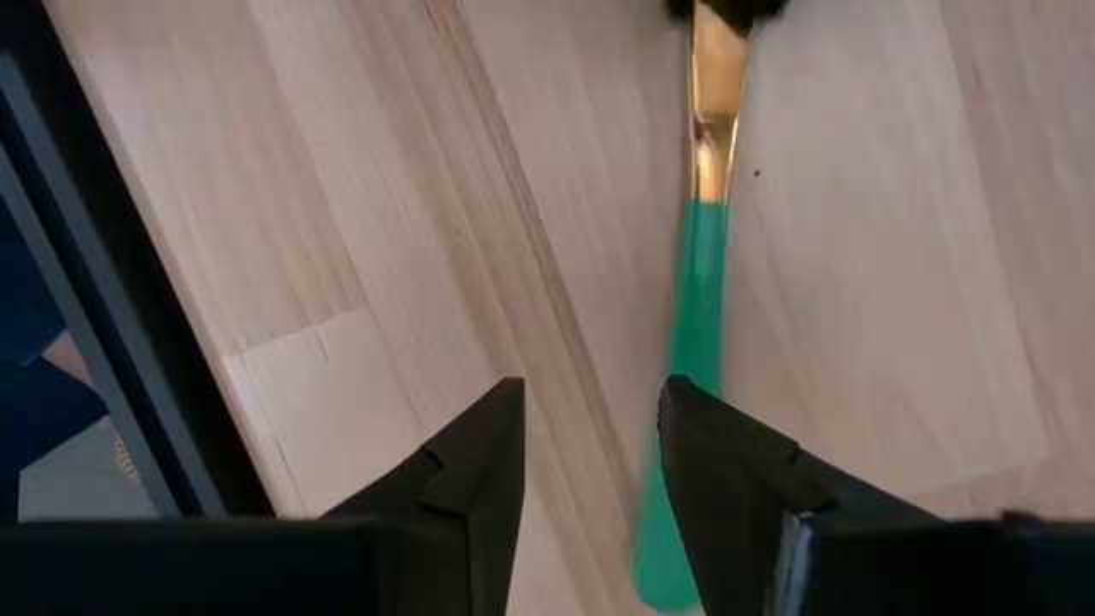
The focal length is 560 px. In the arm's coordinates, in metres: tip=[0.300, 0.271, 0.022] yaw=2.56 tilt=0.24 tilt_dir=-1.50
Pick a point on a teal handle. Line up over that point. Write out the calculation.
Teal handle: pixel (693, 325)
Spot straight below the gripper: (606, 366)
Error right in the image ≈ 0.020 m
Error up in the image ≈ 0.011 m
Image right, in the arm's axes = (cos(yaw), sin(yaw)) = (cos(2.56), sin(2.56)) = (-0.836, 0.549)
Image up, in the arm's axes = (-sin(yaw), cos(yaw)) = (-0.549, -0.836)
Move = error right × image right + error up × image up = 0.020 × (-0.836, 0.549) + 0.011 × (-0.549, -0.836) = (-0.023, 0.002) m
Target = tip + move = (0.300, 0.271) + (-0.023, 0.002) = (0.277, 0.273) m
Distance to move = √((-0.023)² + 0.002²) = 0.023 m
Already lined up (within 0.02 m)? 0.023 ≥ 0.02, so no
